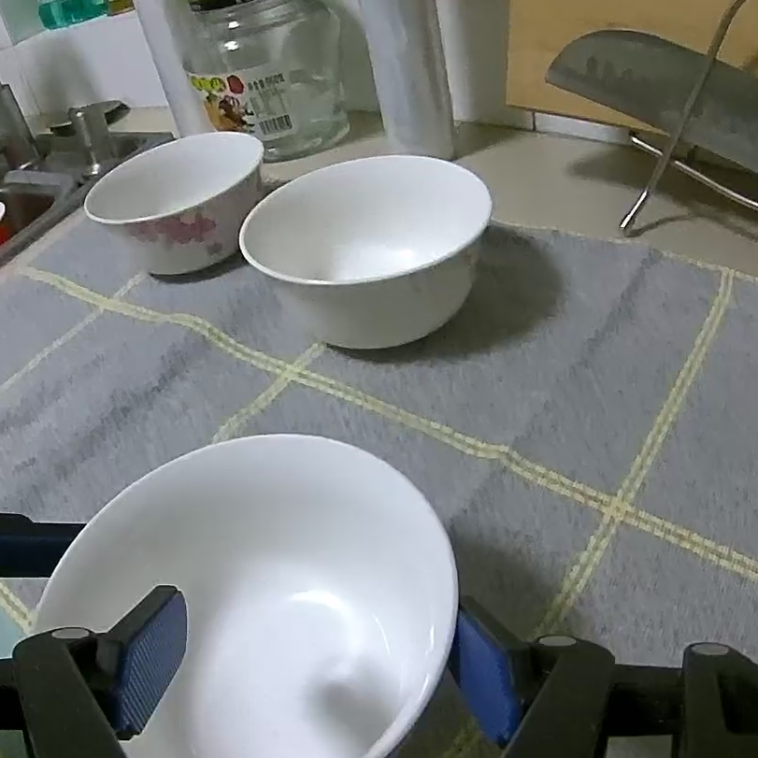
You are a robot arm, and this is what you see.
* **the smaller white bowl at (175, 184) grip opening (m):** 0.085
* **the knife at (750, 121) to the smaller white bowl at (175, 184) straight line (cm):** 33.6
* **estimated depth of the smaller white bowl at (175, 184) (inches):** 16.4
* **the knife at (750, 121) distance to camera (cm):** 25.3
